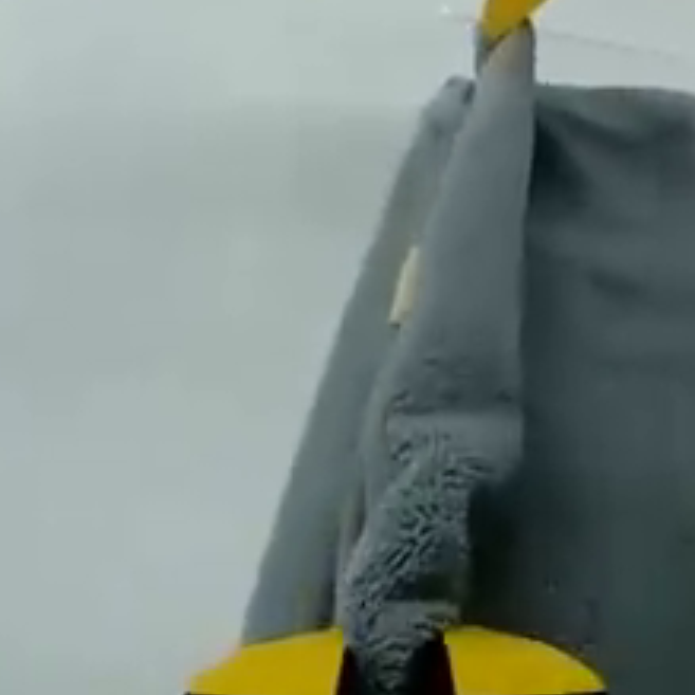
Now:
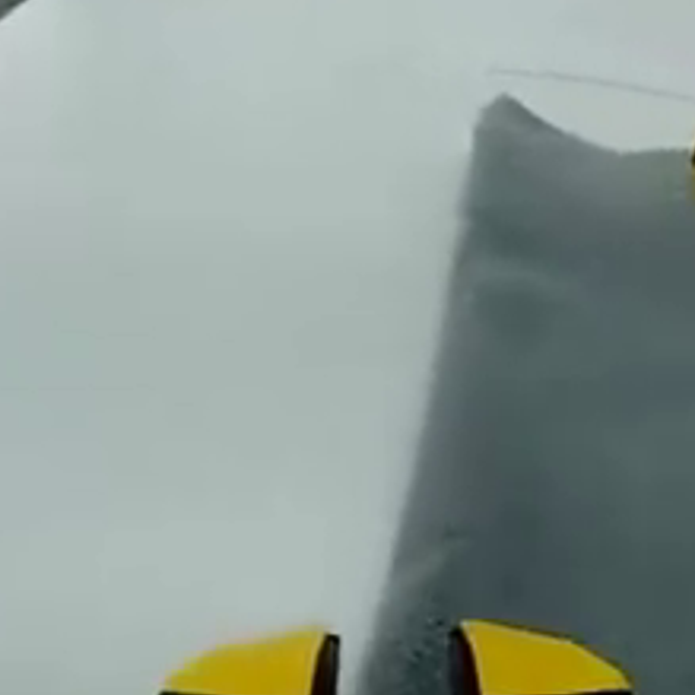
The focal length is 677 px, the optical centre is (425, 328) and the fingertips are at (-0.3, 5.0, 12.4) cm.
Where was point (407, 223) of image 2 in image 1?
[360, 172]
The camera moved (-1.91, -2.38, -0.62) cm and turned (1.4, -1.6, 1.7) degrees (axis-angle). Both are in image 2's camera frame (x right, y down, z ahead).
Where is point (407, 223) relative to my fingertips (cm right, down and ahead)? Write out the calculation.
In image 1: (360, 172)
Lens distortion: too large to triangulate
Depth ≈ 31.4 cm
Right of the camera = (x − centre x) × depth ÷ focal length = (407 − 425) × 31.4 ÷ 677 = -0.8 cm
Down from the camera = (y − centre y) × depth ÷ focal length = (223 − 328) × 31.4 ÷ 677 = -4.9 cm
From the fingertips = (right, down, depth) − fingertips = (-0.8, -4.9, 31.4) − (-0.3, 5.0, 12.4) = (-0.5, -9.9, 19.0) cm
Between the fingers? no
